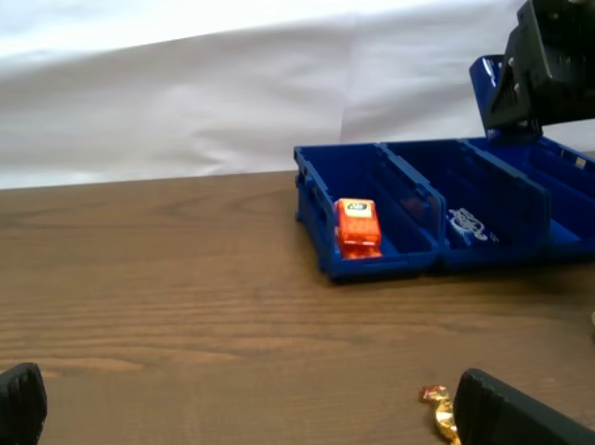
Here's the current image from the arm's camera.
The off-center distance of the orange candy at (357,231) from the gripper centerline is 91 millimeters right.
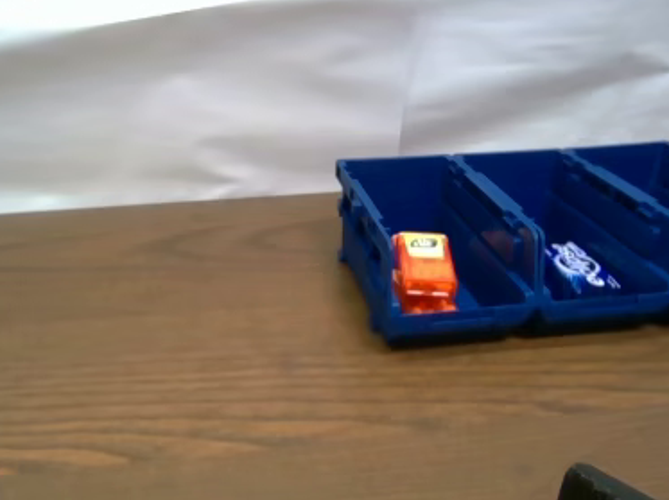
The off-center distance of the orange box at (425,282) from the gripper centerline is 93 millimeters right.
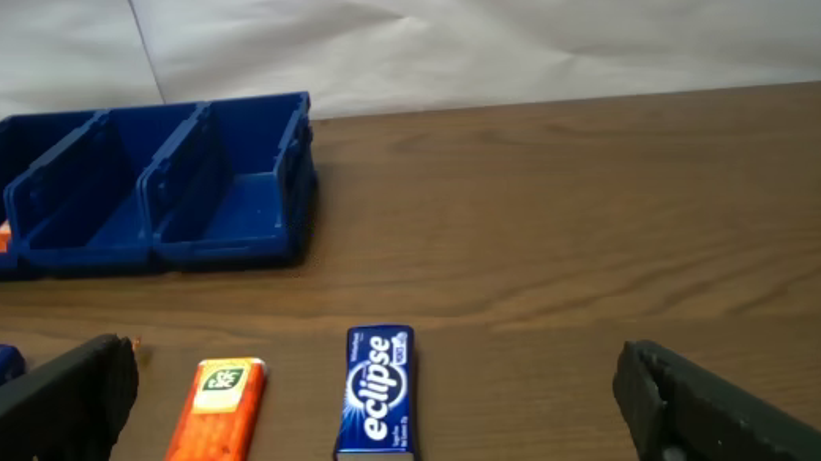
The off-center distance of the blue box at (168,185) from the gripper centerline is 166 millimeters left.
